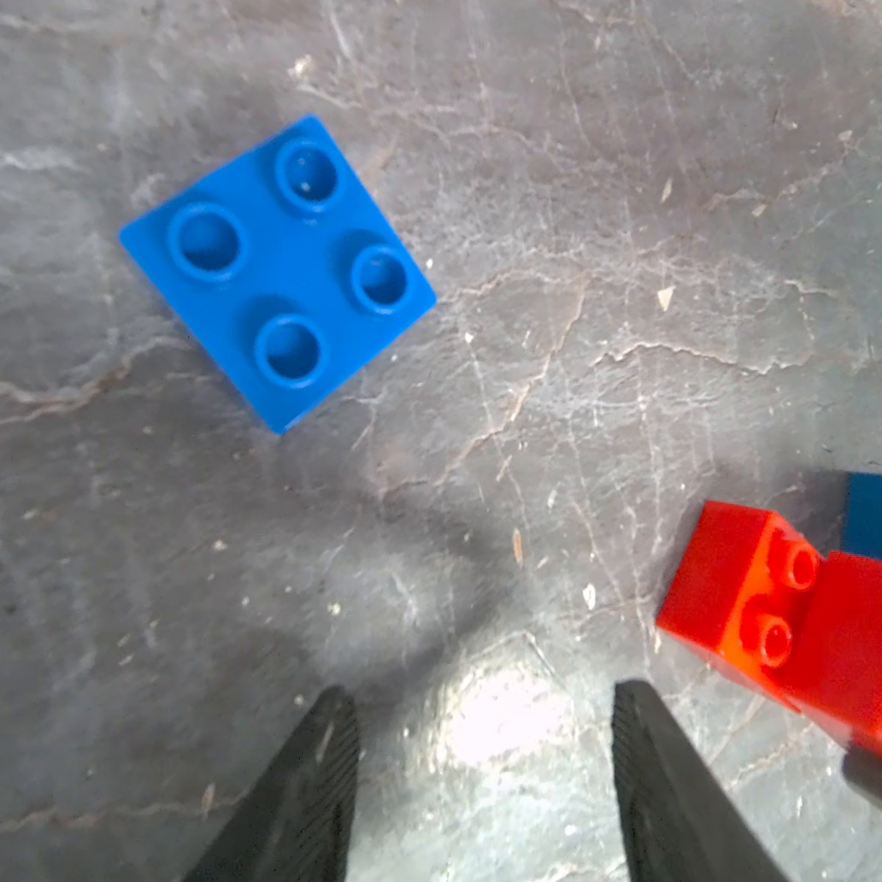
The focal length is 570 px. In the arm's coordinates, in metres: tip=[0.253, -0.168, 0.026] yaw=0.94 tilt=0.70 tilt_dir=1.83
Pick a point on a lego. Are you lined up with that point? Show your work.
Lego: pixel (272, 252)
Going straight down, the gripper lands at: (439, 684)
Offset right in the picture ≈ -0.035 m
Offset up in the picture ≈ 0.068 m
Picture right, in the arm's axes = (cos(yaw), sin(yaw)) = (cos(0.94), sin(0.94)) = (0.590, 0.808)
Picture up, in the arm's axes = (-sin(yaw), cos(yaw)) = (-0.808, 0.590)
Move = offset right × picture right + offset up × picture up = -0.035 × (0.590, 0.808) + 0.068 × (-0.808, 0.590) = (-0.076, 0.012) m
New position = tip + move = (0.253, -0.168) + (-0.076, 0.012) = (0.177, -0.156) m
Length of the move = √((-0.076)² + 0.012²) = 0.077 m
Lined up (within 0.02 m)? 0.077 ≥ 0.02, so no
